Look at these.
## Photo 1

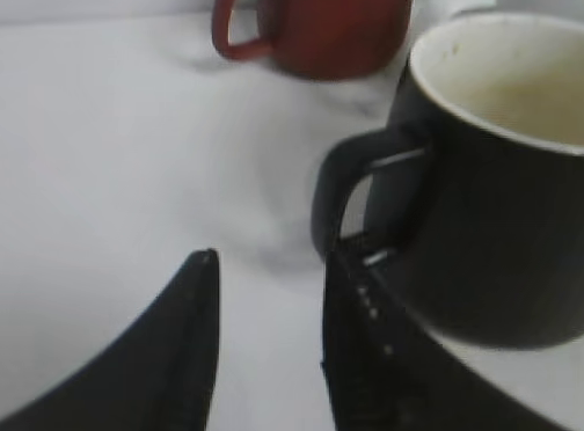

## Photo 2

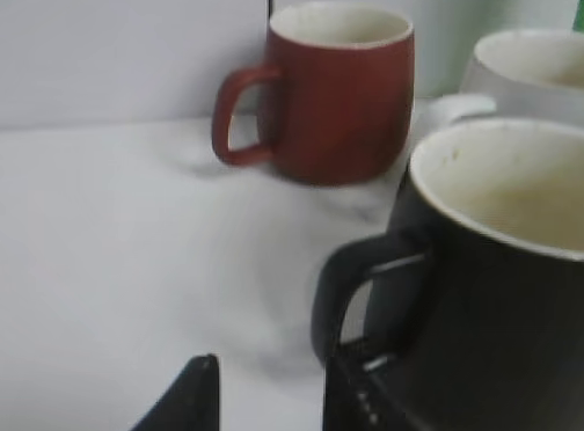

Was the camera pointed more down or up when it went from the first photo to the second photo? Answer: up
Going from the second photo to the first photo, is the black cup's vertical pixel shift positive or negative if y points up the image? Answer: positive
